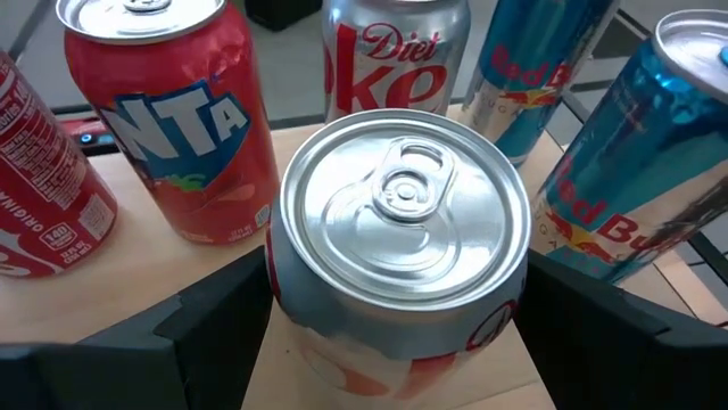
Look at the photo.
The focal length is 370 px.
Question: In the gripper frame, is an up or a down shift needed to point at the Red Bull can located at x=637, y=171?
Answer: up

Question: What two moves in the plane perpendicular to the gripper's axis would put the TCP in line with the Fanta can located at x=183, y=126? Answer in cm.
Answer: 7.5cm to the left and 3.5cm up

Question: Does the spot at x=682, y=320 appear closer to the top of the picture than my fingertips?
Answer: no

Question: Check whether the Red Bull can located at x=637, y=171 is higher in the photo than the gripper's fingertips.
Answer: yes

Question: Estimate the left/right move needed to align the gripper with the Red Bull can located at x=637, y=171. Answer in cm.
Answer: 7.8cm to the right

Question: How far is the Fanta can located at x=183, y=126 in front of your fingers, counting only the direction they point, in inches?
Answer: 1.5in

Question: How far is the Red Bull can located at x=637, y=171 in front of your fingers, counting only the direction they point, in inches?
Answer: 0.8in

